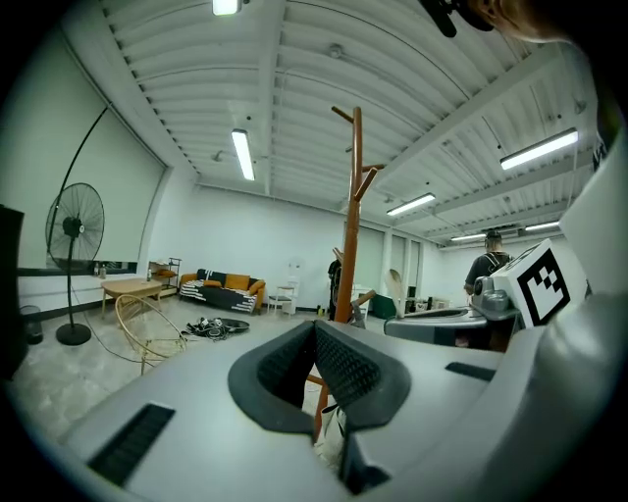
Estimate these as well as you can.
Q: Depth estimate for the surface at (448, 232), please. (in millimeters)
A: 4743
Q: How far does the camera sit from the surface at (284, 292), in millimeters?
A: 3709
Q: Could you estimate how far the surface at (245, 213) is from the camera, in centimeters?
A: 417.5
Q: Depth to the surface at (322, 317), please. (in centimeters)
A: 396.5
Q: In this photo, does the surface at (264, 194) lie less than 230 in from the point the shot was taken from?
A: yes
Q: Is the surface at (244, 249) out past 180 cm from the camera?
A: yes
